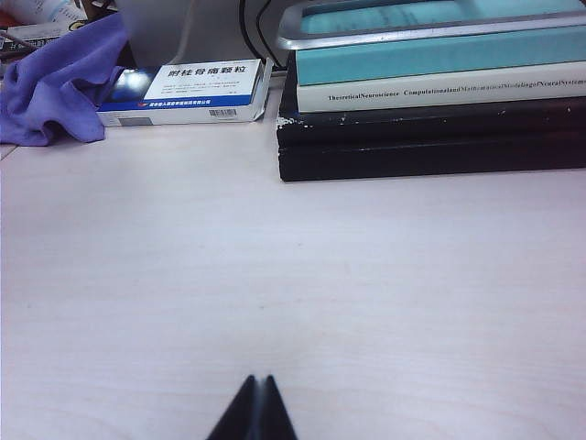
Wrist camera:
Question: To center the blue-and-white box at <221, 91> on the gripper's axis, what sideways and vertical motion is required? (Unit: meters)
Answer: 0.089 left; 0.045 down

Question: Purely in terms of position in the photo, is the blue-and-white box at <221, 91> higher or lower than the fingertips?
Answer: higher

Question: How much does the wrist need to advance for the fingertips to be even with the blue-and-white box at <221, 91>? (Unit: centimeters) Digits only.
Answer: 42.5

